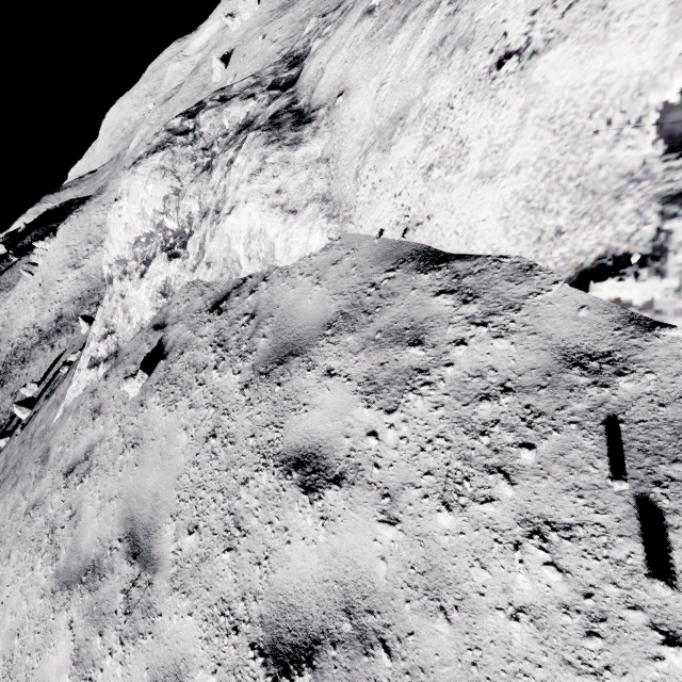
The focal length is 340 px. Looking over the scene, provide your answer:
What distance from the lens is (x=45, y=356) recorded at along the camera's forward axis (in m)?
39.8

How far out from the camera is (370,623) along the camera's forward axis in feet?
6.14

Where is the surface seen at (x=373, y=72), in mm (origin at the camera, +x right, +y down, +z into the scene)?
(378, -3113, 3961)

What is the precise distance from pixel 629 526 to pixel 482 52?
325 cm

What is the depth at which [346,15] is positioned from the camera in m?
5.93

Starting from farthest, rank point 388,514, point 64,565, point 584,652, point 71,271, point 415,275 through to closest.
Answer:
point 71,271 → point 64,565 → point 415,275 → point 388,514 → point 584,652

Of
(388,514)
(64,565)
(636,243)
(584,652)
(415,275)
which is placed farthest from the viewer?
(64,565)

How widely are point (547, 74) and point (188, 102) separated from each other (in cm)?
7403

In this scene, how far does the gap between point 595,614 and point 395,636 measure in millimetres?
947

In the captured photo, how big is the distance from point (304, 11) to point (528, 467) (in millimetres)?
59670

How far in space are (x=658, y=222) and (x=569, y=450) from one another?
1.18 meters

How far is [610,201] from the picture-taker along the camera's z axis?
186 centimetres

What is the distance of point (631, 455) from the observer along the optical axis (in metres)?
1.48

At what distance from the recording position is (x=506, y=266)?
2252 mm

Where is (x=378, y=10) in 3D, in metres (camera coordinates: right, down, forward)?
(0.50, -4.36, 4.49)

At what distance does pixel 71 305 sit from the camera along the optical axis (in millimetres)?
47906

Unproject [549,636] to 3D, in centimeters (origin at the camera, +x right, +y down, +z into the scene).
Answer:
(87, 123, 142)

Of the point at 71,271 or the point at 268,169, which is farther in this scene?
the point at 71,271

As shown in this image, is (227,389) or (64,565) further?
(64,565)

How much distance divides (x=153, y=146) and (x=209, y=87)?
63.2 meters

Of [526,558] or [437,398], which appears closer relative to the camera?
[526,558]

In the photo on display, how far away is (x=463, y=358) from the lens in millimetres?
2152

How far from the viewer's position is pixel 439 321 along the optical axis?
238 centimetres
